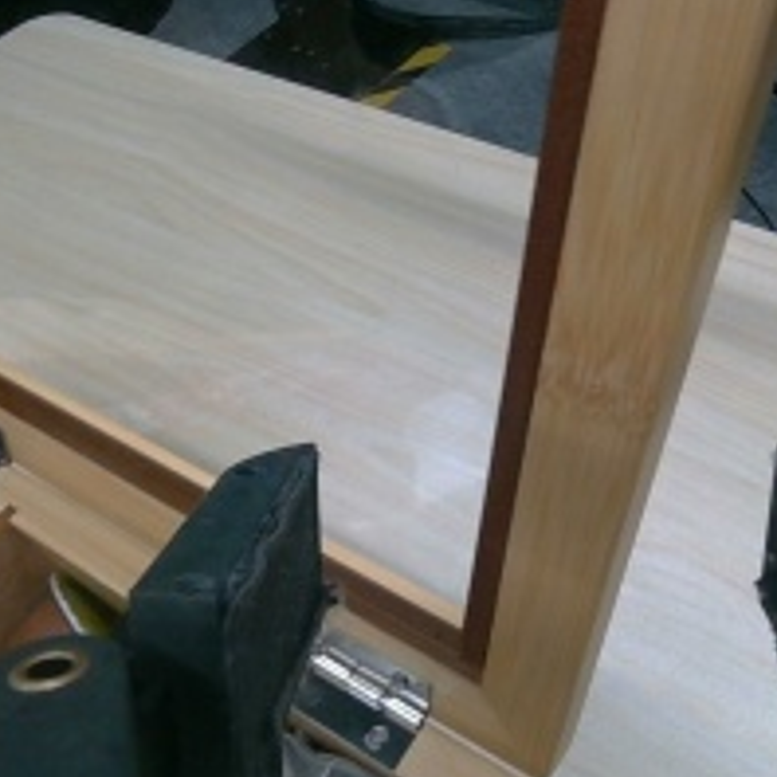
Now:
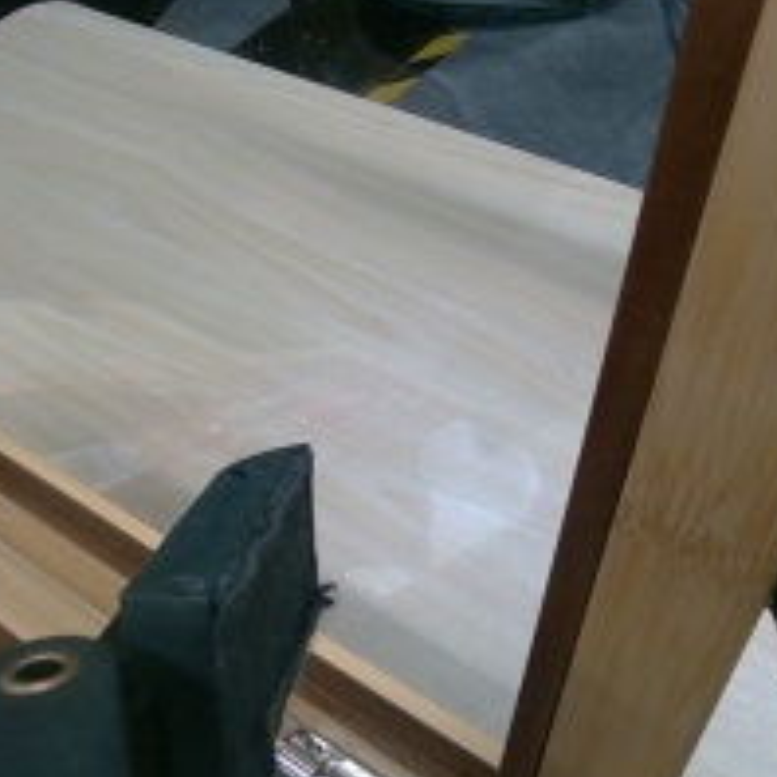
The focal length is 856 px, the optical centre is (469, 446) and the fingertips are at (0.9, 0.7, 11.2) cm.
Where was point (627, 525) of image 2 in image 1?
[547, 386]
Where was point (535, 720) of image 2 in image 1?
[487, 579]
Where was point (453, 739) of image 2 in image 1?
[427, 609]
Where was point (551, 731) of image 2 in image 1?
[499, 584]
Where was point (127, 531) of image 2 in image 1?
[156, 458]
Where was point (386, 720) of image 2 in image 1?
[373, 595]
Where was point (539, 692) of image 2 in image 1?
[488, 559]
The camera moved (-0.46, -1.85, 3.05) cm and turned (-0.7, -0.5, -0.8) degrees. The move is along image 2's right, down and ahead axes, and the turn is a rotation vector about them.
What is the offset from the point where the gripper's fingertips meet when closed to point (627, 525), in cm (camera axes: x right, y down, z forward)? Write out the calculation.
In image 1: (547, 386)
Lens distortion: small
With the camera's turn undone = (547, 386) rotated by (0.7, 0.5, 0.8) degrees = (556, 377)
Parallax in y = 377 − 525 = -148 px
Pixels from centre = 377 − 446 = -69 px
Depth = (focal length × move down − pixels from centre × move ahead) ÷ parallax = (856 × (-1.85) − (-69) × 3.05) ÷ (-148) = (-1583.6 − (-210.45)) ÷ (-148) = -1373.15 ÷ (-148) = 9.3 cm
Right of the camera = (x − centre x) × depth ÷ focal length = (627 − 469) × 9.3 ÷ 856 = 1.7 cm
Down from the camera = (y − centre y) × depth ÷ focal length = (525 − 446) × 9.3 ÷ 856 = 0.9 cm
Offset = (right, down, depth) − fingertips = (1.7, 0.9, 9.3) − (0.9, 0.7, 11.2) = (0.8, 0.2, -1.9) cm
Between the fingers? yes
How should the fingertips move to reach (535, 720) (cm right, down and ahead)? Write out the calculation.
In image 1: (487, 579)
Lens distortion: small
With the camera's turn undone = (487, 579) rotated by (0.7, 0.5, 0.8) degrees = (493, 569)
Parallax in y = 569 − 720 = -151 px
Pixels from centre = 569 − 446 = 123 px
Depth = (focal length × move down − pixels from centre × move ahead) ÷ parallax = (856 × (-1.85) − 123 × 3.05) ÷ (-151) = (-1583.6 − 375.15) ÷ (-151) = -1958.75 ÷ (-151) = 13.0 cm
Right of the camera = (x − centre x) × depth ÷ focal length = (535 − 469) × 13.0 ÷ 856 = 1.0 cm
Down from the camera = (y − centre y) × depth ÷ focal length = (720 − 446) × 13.0 ÷ 856 = 4.2 cm
Offset = (right, down, depth) − fingertips = (1.0, 4.2, 13.0) − (0.9, 0.7, 11.2) = (0.1, 3.5, 1.8) cm
Between the fingers? no
